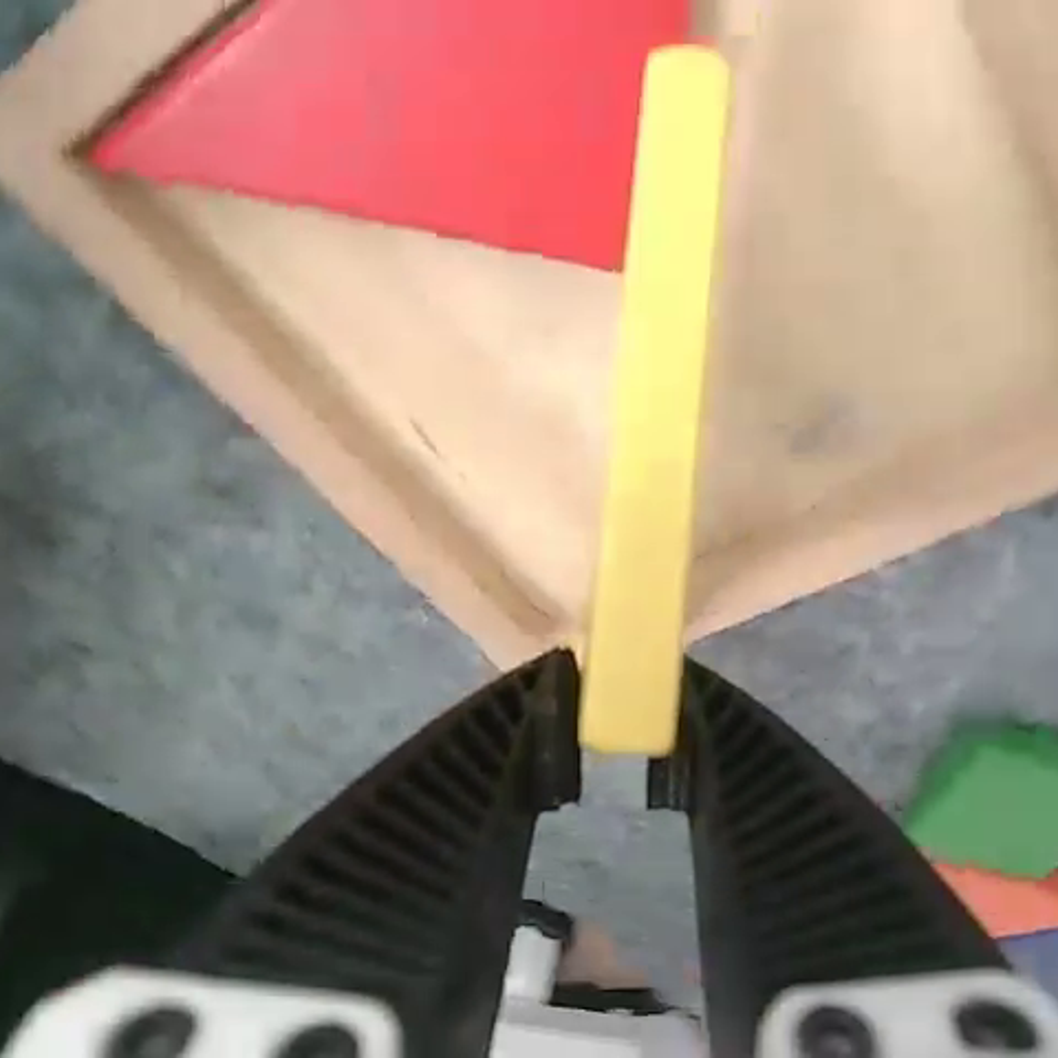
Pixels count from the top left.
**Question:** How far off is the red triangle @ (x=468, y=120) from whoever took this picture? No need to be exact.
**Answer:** 131 mm

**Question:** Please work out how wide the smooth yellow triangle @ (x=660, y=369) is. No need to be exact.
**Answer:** 11 mm

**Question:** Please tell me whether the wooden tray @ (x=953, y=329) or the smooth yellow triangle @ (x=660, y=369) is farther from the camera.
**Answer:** the wooden tray

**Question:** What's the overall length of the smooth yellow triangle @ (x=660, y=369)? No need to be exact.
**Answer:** 85 mm

